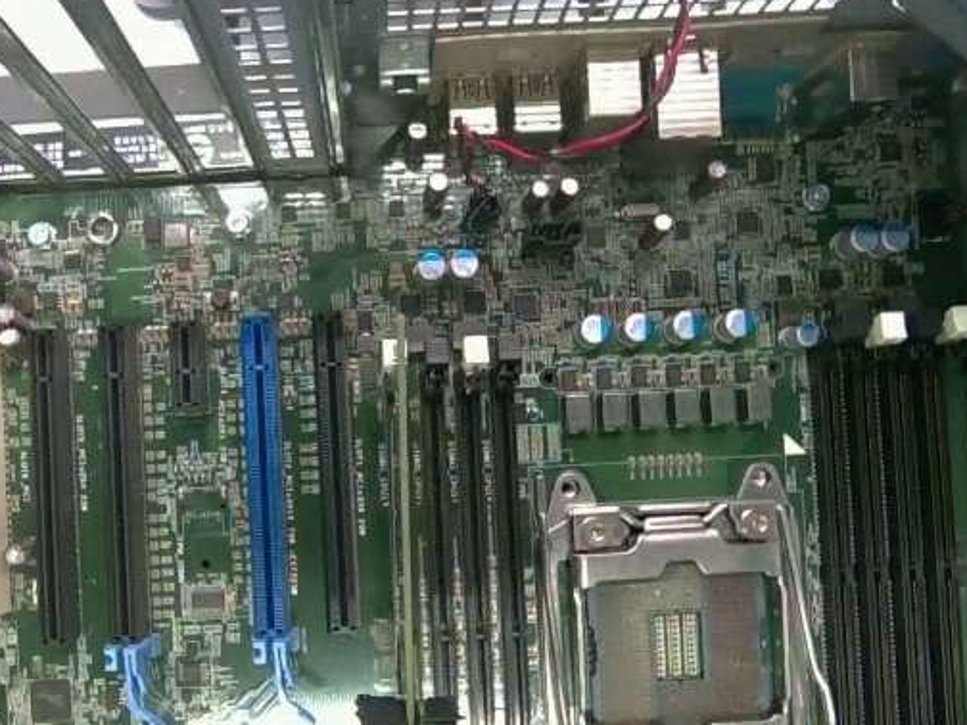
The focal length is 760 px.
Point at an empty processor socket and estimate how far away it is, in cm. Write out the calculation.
Pixel: (680, 637)
Opposite edges: (543, 649), (813, 639)
Size in the image = √((813 - 543)² + (649 - 639)²) = 270 px
True size ≈ 7.8 cm
Depth = focal length × true size / size in the image = 760 × 7.8 / 270 = 22.0 cm
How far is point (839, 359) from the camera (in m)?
0.213
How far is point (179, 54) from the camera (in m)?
0.155
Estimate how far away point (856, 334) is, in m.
0.204
